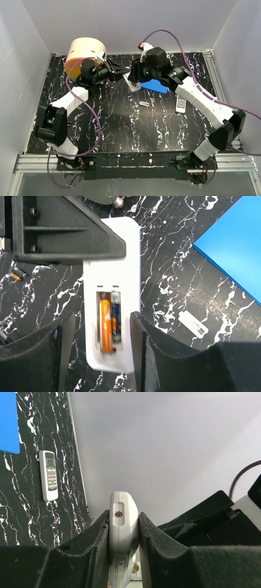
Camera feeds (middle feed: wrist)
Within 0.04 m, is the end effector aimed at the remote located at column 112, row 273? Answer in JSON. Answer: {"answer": true}
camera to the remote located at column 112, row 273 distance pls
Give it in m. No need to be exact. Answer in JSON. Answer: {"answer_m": 0.16}
